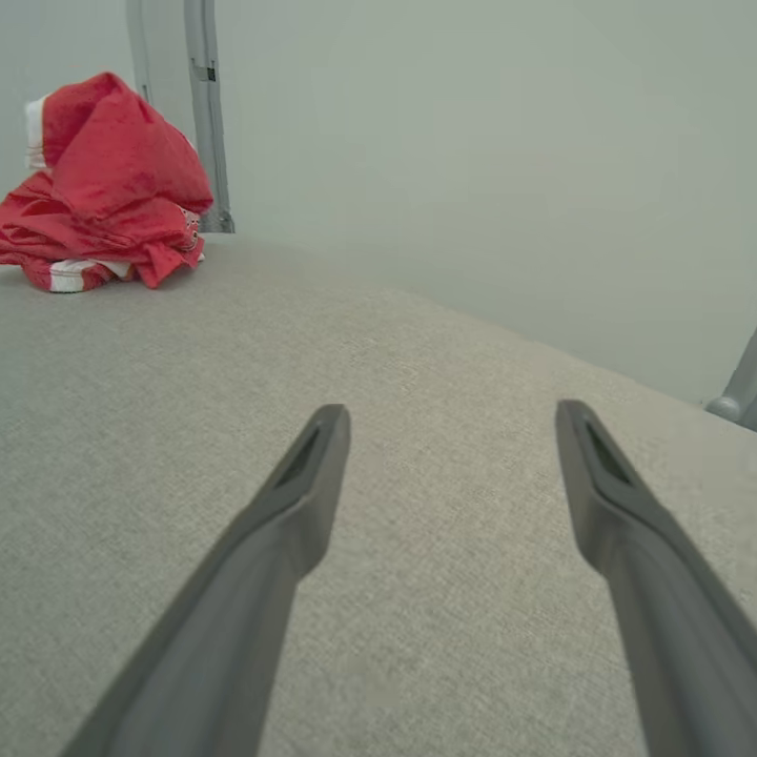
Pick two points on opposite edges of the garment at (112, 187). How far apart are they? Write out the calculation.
Actual size ≈ 16.5 cm
Opposite edges: (72, 292), (146, 101)
Size in pixels = √((146 − 72)² + (292 − 101)²) = 205 px
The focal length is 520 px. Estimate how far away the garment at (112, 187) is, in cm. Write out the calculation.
Depth = focal length × actual size / size in pixels = 520 × 16.5 / 205 = 41.9 cm
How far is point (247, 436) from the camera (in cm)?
29.2
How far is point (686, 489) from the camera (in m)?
0.300
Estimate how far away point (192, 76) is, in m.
0.940
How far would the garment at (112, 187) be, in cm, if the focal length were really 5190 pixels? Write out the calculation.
Depth = focal length × actual size / size in pixels = 5190 × 16.5 / 205 = 417.7 cm
